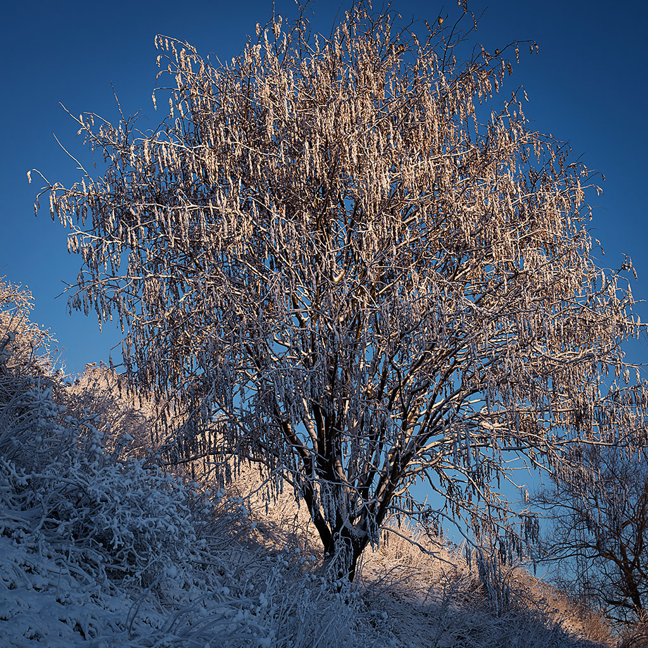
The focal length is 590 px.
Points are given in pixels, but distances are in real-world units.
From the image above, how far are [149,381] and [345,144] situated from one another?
3.53 m

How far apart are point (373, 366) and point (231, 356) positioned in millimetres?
1634

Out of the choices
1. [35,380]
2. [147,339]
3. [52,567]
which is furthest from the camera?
[147,339]

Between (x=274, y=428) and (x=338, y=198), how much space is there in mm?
3163

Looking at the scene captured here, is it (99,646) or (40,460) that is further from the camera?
(40,460)

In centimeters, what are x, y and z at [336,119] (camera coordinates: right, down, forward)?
(15, -247, 718)

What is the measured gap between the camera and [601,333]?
23.4 feet

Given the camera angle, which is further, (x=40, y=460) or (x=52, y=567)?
(x=40, y=460)

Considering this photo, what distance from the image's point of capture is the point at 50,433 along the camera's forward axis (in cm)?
471

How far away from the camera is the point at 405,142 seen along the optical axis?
7762 millimetres

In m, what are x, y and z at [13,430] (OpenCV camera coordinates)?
(-2.23, 0.77, 4.26)

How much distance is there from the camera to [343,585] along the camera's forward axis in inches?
218

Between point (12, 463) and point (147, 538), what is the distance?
3.71ft

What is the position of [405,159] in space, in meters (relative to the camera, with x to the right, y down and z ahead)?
(0.94, -1.90, 6.87)

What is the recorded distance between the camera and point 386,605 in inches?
298

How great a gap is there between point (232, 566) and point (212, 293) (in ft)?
8.90

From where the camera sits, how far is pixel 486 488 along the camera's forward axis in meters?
7.41

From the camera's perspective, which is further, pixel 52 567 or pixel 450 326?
pixel 450 326

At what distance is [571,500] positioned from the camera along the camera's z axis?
749 centimetres

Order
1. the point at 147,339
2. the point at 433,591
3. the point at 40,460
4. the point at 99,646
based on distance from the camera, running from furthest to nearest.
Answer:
the point at 433,591, the point at 147,339, the point at 40,460, the point at 99,646

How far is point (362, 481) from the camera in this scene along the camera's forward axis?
296 inches

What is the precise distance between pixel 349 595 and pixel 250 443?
1.83 m

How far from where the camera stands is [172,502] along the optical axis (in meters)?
4.29
